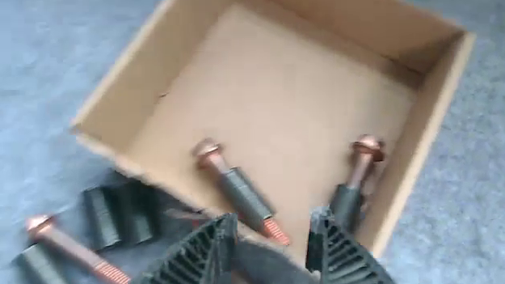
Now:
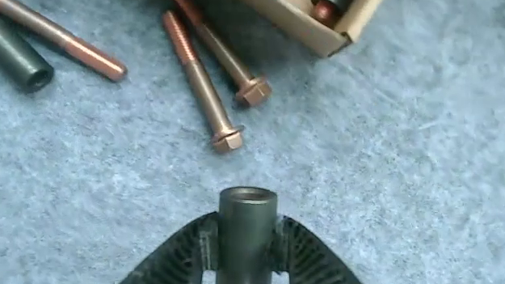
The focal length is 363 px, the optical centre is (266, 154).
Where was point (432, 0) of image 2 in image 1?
[421, 233]
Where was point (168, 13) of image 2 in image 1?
hidden
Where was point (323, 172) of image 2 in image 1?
out of view
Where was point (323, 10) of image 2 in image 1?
hidden
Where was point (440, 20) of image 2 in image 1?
[431, 251]
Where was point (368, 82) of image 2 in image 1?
out of view
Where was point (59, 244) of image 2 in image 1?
out of view
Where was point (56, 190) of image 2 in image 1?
out of view
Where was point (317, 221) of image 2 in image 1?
out of view
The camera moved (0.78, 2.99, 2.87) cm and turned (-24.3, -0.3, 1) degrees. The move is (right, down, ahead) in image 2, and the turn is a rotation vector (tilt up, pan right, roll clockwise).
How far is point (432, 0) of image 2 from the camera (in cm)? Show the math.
Match in image 1: (421, 233)
Lens distortion: small
Without the rotation = (421, 233) rotated by (24.3, 0.3, -1) degrees = (423, 74)
Shift in y = 74 − 0 = 74 px
Pixels from centre = 74 − 154 = -80 px
Depth = (focal length × move down − pixels from centre × move ahead) ÷ shift = (363 × 2.99 − (-80) × 2.87) ÷ 74 = (1085.37 − (-229.6)) ÷ 74 = 1314.97 ÷ 74 = 17.8 cm
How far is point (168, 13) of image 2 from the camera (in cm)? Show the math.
Match in image 1: hidden, so can't triangulate
Estimated depth ≈ 17.5 cm
